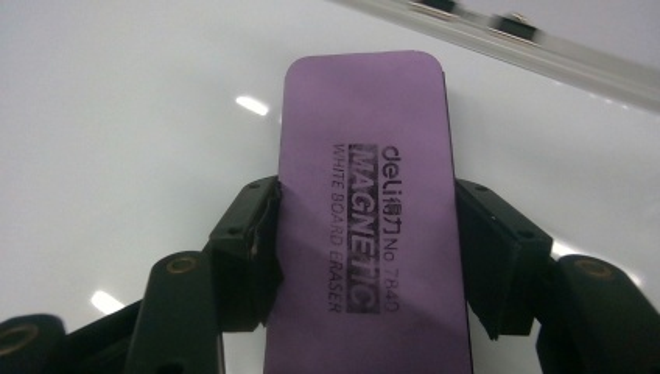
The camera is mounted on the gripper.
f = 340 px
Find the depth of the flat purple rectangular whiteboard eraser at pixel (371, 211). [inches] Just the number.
3.3
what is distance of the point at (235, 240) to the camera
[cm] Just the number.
6.8
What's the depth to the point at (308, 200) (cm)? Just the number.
8.8
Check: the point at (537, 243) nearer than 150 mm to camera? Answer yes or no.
Yes.
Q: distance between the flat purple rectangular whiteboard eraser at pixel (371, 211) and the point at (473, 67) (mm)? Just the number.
87
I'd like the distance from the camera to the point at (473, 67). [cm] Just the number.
13.4
